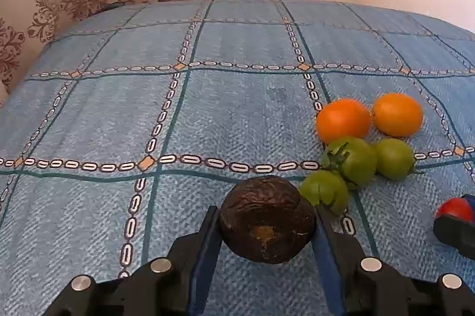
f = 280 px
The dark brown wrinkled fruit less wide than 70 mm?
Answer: yes
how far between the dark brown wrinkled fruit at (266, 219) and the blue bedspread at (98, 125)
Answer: 173 mm
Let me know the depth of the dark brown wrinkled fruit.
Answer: 100 mm
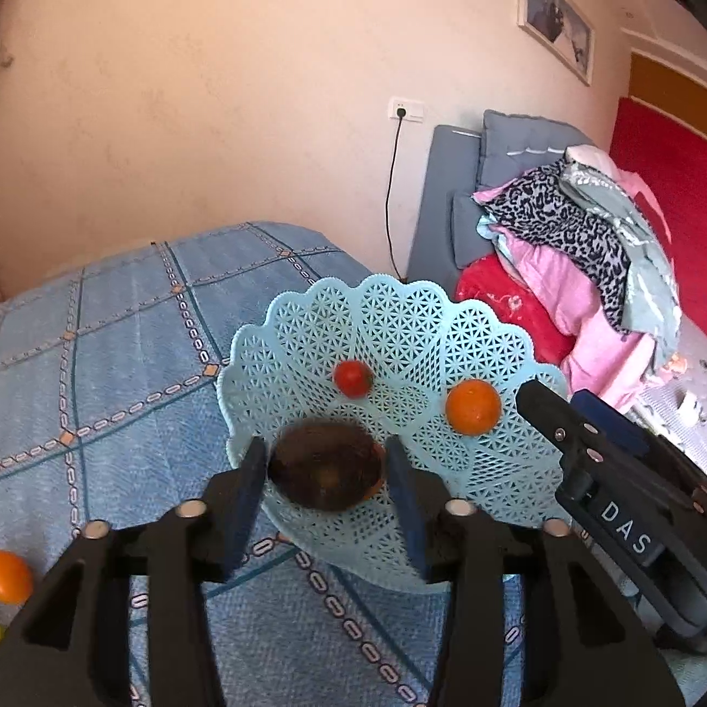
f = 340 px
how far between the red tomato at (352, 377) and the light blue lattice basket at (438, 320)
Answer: 86 mm
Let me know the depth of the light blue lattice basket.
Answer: 250 mm
